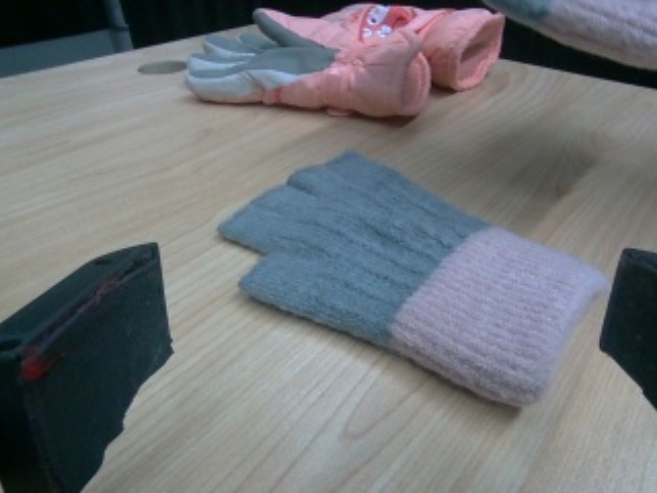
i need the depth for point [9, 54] 1.377 m
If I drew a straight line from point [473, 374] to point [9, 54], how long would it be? 1.717 m
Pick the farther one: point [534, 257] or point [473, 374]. point [534, 257]
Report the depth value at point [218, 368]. 0.157 m
